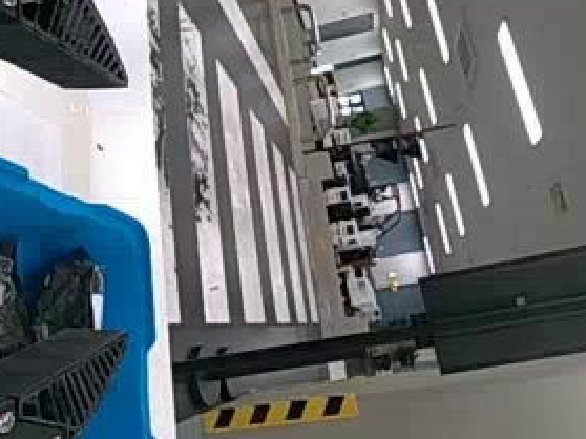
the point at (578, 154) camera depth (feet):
11.8
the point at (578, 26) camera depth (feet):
10.5
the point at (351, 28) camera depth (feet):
26.2
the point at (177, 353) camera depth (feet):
7.4
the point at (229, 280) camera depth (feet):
10.5
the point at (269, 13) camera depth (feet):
23.6
